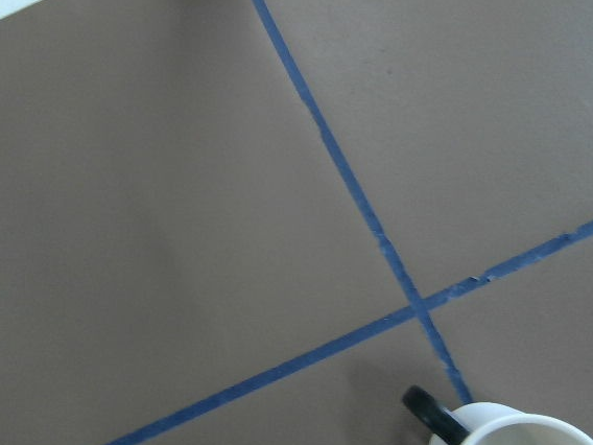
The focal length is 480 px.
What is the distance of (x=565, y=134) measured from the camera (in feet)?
1.312

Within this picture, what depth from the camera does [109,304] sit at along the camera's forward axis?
1.290 feet

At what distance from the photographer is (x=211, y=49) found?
1.436 feet

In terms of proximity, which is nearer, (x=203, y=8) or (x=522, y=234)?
(x=522, y=234)

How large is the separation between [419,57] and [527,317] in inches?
9.08

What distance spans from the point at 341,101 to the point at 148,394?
0.942 ft

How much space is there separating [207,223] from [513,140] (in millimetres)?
261

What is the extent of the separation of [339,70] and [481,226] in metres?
0.178

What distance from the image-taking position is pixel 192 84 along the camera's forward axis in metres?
0.432

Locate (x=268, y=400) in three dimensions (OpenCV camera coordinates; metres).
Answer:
(-0.021, 0.136, 0.369)

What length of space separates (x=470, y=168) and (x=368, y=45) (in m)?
0.140

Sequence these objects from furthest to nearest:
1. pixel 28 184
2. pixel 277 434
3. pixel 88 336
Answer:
pixel 28 184
pixel 88 336
pixel 277 434

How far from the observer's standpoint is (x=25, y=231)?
1.353 ft

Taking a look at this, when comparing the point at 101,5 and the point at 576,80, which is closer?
the point at 576,80

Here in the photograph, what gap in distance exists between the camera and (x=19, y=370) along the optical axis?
1.268 ft

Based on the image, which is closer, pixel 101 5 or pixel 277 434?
pixel 277 434

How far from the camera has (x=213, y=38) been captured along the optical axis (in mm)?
440

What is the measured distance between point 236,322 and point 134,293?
0.291 feet

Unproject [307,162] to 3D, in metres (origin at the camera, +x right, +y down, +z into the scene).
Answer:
(0.009, -0.051, 0.409)

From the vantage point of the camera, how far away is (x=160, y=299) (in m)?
0.392

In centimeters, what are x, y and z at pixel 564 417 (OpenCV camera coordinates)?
(19.4, 14.1, 35.4)

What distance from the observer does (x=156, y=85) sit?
0.434 m

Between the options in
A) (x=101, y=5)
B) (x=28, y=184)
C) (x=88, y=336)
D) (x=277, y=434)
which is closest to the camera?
(x=277, y=434)
